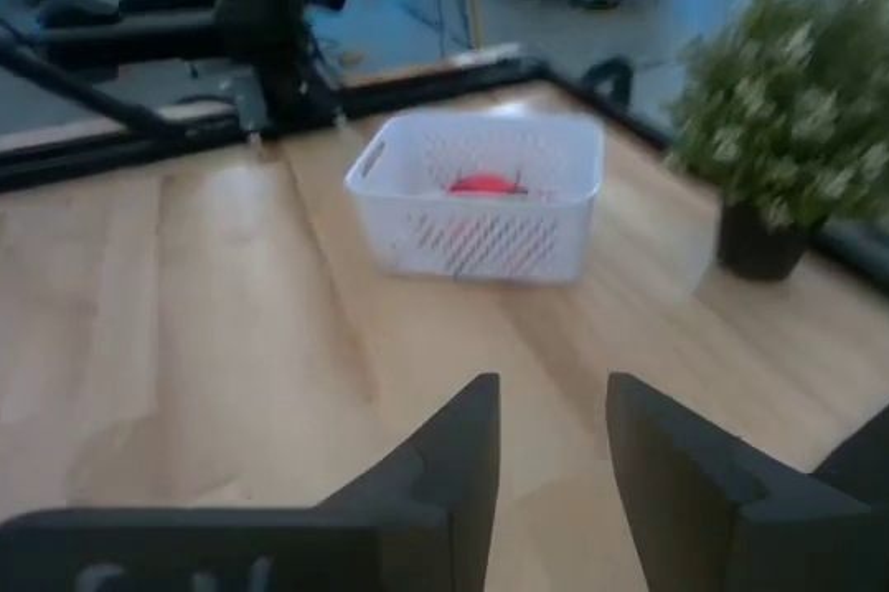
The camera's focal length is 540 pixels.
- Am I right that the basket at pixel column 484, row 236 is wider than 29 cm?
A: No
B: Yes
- A
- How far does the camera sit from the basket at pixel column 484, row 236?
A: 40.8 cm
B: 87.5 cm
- A
